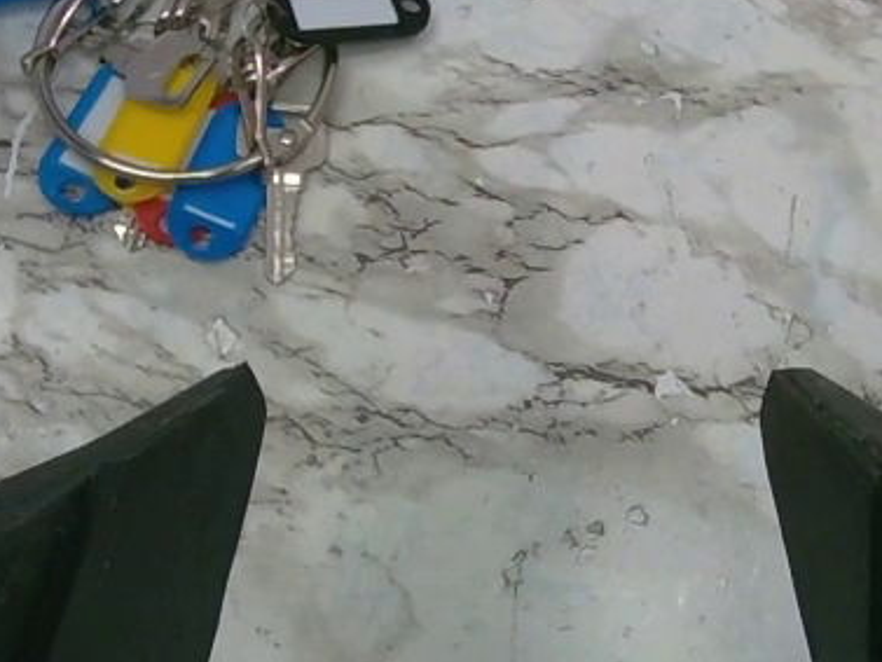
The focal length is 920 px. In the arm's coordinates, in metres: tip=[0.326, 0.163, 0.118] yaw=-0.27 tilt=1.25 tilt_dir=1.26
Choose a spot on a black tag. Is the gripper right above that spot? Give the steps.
Black tag: at (349, 8)
Where the gripper would land: (474, 478)
Error right in the image ≈ -0.040 m
Error up in the image ≈ 0.133 m
Image right, in the arm's axes = (cos(yaw), sin(yaw)) = (cos(-0.27), sin(-0.27)) = (0.964, -0.267)
Image up, in the arm's axes = (-sin(yaw), cos(yaw)) = (0.267, 0.964)
Move = error right × image right + error up × image up = -0.040 × (0.964, -0.267) + 0.133 × (0.267, 0.964) = (-0.003, 0.139) m
Target = tip + move = (0.326, 0.163) + (-0.003, 0.139) = (0.323, 0.302) m
Distance to move = √((-0.003)² + 0.139²) = 0.139 m
Lined up (within 0.02 m)? 0.139 ≥ 0.02, so no
